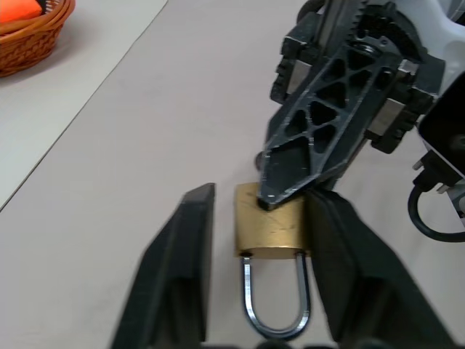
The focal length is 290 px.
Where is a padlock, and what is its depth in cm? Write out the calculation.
Position in the image: (273, 234)
Edges: (242, 262), (305, 260)
Apparent size = √((305 − 242)² + (262 − 260)²) = 63 px
Physical size ≈ 1.9 cm
Distance from the camera = focal length × physical size / apparent size = 290 × 1.9 / 63 = 8.7 cm
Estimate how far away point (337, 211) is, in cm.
8.0
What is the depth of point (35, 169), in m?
0.261
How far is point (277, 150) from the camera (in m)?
0.091
